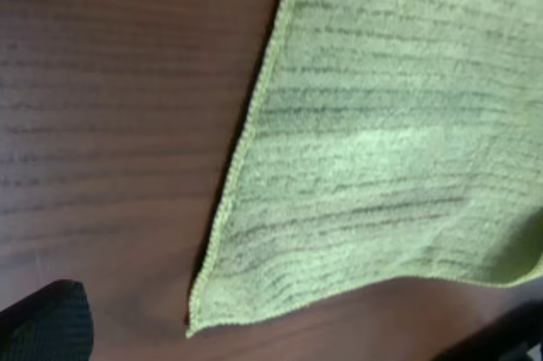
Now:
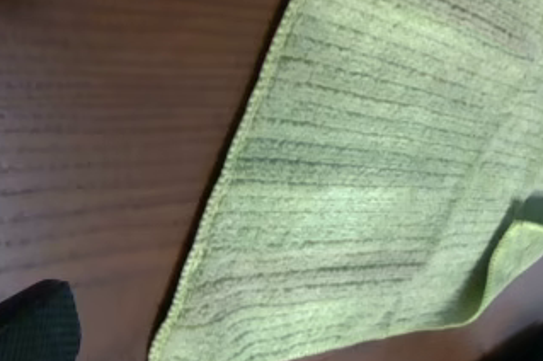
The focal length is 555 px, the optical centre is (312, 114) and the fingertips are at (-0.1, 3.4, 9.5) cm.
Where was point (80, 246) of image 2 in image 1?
[98, 190]
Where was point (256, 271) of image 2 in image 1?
[289, 218]
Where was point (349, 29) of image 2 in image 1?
out of view
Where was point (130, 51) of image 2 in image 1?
out of view
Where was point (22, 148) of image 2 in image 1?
[35, 84]
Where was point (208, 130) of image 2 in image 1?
[230, 75]
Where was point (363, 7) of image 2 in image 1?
out of view
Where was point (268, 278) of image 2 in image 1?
[302, 223]
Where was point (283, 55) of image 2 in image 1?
[298, 1]
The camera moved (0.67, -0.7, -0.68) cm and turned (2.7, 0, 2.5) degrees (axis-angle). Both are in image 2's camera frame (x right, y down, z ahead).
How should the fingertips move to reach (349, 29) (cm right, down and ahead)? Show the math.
Match in image 1: out of view, so can't triangulate
Depth ~ 19.4 cm
Right of the camera = (x - centre x) * depth / focal length = (349 - 312) * 19.4 / 555 = 1.3 cm
Down from the camera = (y - centre y) * depth / focal length = (29 - 114) * 19.4 / 555 = -3.0 cm
From the fingertips = (right, down, depth) - fingertips = (1.3, -3.0, 19.4) - (-0.1, 3.4, 9.5) = (1.4, -6.4, 9.9) cm
If I closed now, would that point be between the fingertips? no
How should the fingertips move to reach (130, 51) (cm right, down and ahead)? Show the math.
Match in image 1: out of view, so can't triangulate
Depth ~ 14.8 cm
Right of the camera = (x - centre x) * depth / focal length = (130 - 312) * 14.8 / 555 = -4.9 cm
Down from the camera = (y - centre y) * depth / focal length = (51 - 114) * 14.8 / 555 = -1.7 cm
From the fingertips = (right, down, depth) - fingertips = (-4.9, -1.7, 14.8) - (-0.1, 3.4, 9.5) = (-4.8, -5.1, 5.3) cm
If I closed now, would that point be between the fingertips? no
